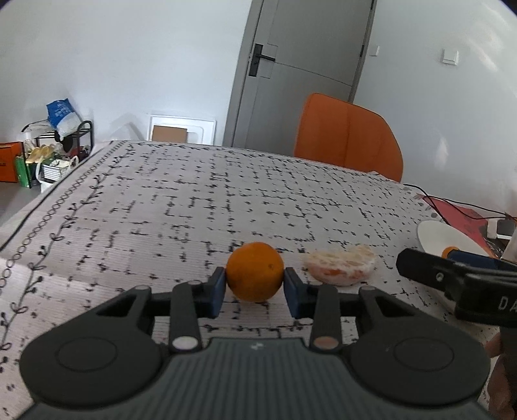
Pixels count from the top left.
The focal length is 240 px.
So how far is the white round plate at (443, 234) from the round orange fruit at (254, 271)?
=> ~12.6 inches
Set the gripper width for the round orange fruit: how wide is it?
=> ~1.4 inches
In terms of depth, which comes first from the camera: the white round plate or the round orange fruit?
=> the round orange fruit
